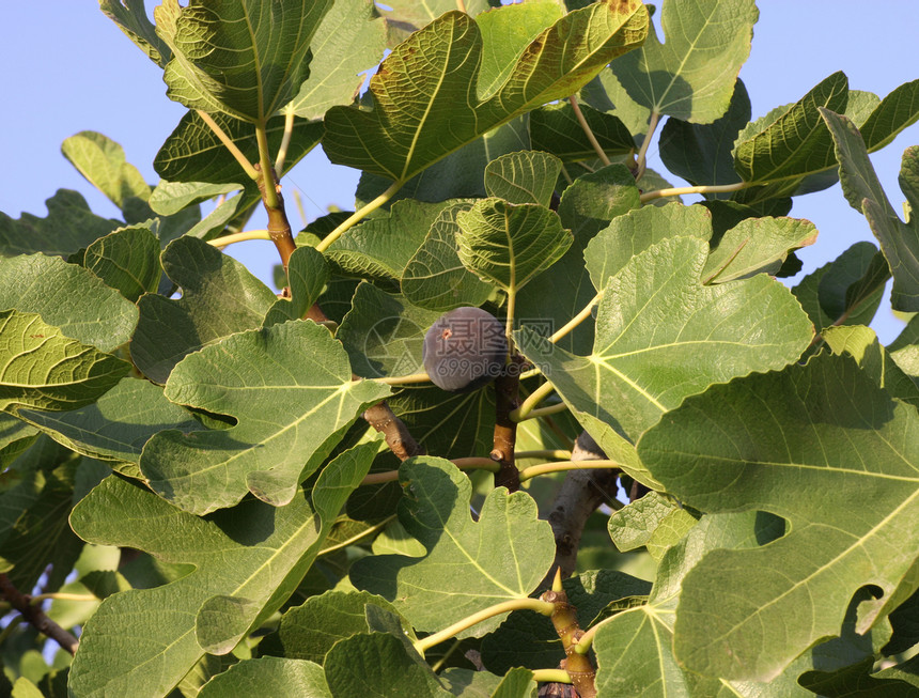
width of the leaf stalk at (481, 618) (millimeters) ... 5
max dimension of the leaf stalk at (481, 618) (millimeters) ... 70
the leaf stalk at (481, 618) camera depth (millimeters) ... 689
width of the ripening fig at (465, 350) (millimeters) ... 47
